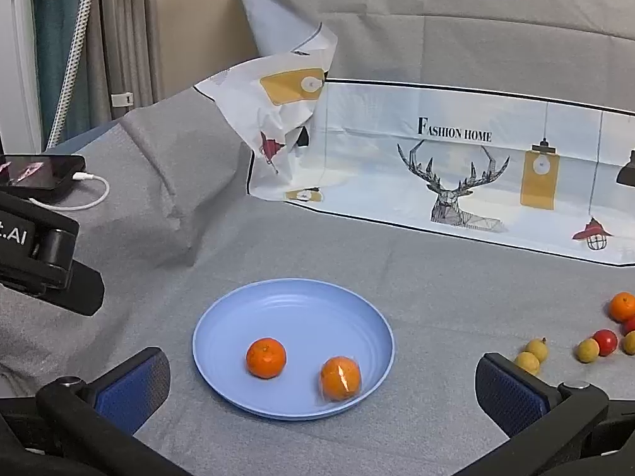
> I need to know whether the round orange at (266, 356) is too wide for fingers that open to 70 millimeters. Is it? Reply YES or NO.
NO.
> Toward the round orange at (266, 356), how far does the blue plate at (319, 322) need to go in each camera direction: left/right, up/down, forward/back? Measure in millimeters. Count left and down and forward as positive.
48, 20, -73
